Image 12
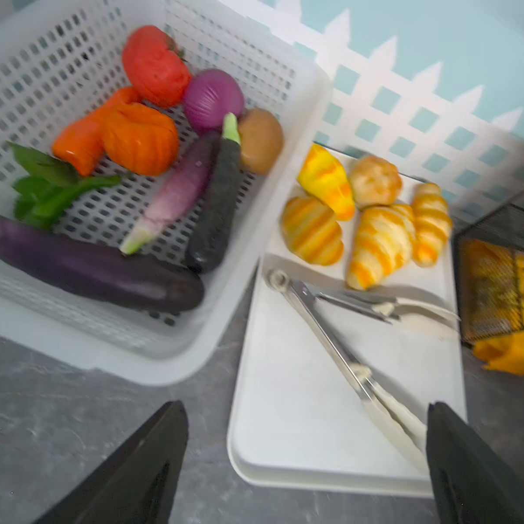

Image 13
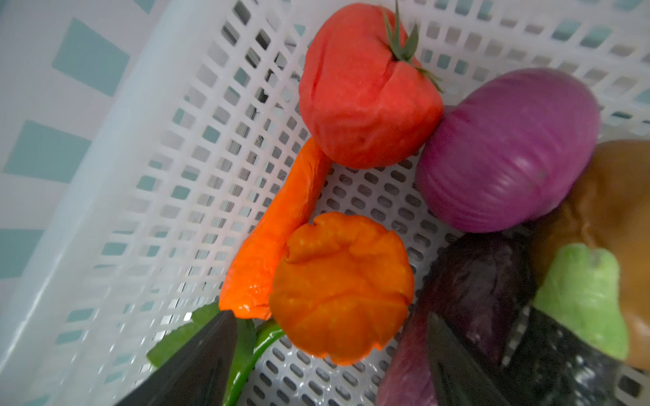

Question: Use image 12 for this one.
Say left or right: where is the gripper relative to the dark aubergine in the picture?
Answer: Right

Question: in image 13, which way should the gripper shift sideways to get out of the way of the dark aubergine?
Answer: Left

